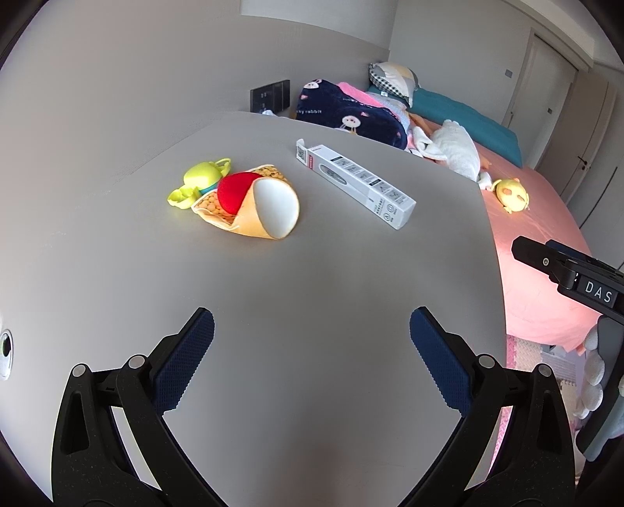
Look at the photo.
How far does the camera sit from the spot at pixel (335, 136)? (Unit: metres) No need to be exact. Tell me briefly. Around 0.37 metres.
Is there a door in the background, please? Yes, there is.
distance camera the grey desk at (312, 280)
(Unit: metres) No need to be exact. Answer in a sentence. Its depth is about 0.19 metres.
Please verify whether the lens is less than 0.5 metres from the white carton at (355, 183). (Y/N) Y
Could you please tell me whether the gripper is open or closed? It is open.
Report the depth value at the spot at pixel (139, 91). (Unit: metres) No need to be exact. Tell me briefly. Roughly 0.21 metres.
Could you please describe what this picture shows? A gripper is held over a grey table with a few small items on it, and there is a bed with pink bedding in the background.
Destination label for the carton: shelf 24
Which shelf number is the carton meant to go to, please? Shelf 24
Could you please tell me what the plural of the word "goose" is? The plural of "goose" is "geese".
